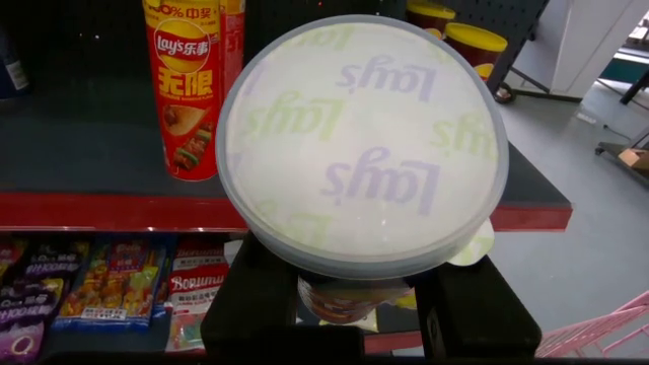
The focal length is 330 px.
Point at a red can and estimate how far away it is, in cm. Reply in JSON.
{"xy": [184, 20], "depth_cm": 28.6}
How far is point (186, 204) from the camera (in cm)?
37.9
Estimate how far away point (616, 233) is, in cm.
210.8
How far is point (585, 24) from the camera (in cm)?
333.8
